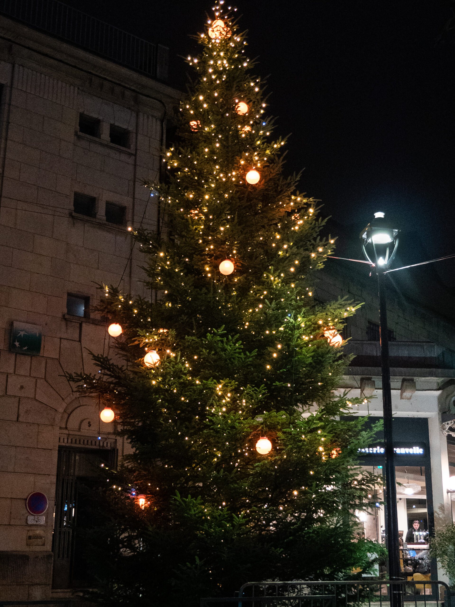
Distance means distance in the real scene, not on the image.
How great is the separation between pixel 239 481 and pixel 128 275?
9.99 meters

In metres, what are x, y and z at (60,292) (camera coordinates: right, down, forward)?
(-4.40, -0.28, 16.94)

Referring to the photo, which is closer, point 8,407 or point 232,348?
point 232,348

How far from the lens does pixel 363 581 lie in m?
8.91

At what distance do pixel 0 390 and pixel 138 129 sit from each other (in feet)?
29.1

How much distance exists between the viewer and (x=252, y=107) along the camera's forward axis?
12297 mm

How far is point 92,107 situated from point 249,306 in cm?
1063

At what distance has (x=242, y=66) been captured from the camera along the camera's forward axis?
12.5 metres

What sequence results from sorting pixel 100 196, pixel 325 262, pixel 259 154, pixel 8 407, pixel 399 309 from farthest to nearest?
pixel 399 309
pixel 325 262
pixel 100 196
pixel 8 407
pixel 259 154

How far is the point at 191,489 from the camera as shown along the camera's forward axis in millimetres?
9648

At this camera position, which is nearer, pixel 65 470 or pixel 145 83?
pixel 65 470

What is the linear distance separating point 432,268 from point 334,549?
21838 mm

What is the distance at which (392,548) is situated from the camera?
10.0m

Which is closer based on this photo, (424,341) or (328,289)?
(424,341)

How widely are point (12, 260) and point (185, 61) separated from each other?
647 cm

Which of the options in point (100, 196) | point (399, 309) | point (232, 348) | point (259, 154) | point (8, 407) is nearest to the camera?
point (232, 348)

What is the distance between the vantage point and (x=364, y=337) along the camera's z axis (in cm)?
2453

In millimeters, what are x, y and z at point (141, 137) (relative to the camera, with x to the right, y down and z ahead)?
(-2610, -5036, 19594)

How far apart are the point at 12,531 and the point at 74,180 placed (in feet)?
30.3

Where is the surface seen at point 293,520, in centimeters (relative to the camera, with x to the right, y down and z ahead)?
(98, 323, 962)

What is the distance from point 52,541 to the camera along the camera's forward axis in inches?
616

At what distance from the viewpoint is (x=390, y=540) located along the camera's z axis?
10094mm

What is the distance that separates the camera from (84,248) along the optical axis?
17641mm
